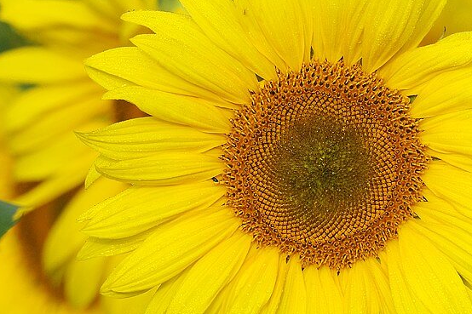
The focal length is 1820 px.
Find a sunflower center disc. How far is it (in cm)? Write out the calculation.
Position in the image: (324, 163)
Edges: (277, 246), (375, 76)
Apparent size = sqrt((375 - 277)^2 + (246 - 76)^2) = 196 px
Physical size: about 7.2 cm
Depth = focal length * physical size / apparent size = 1820 * 7.2 / 196 = 66.9 cm
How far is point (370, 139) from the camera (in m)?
0.668
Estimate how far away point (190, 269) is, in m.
0.634
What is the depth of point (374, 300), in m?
0.638
